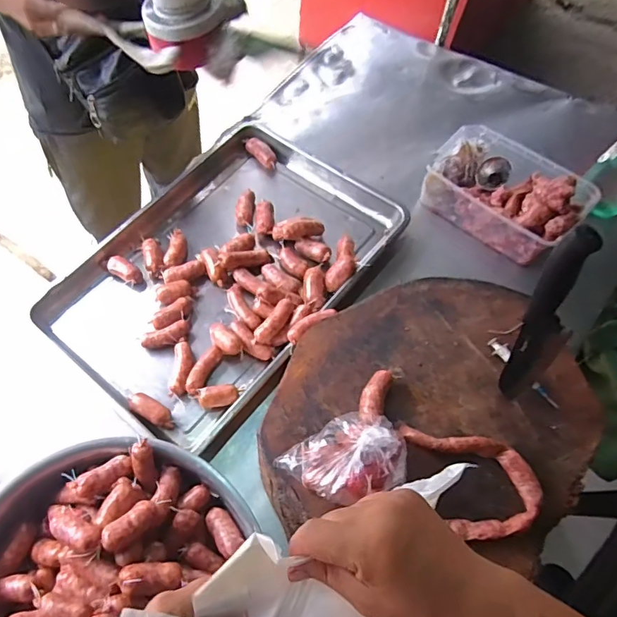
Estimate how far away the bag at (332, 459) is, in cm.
54.8
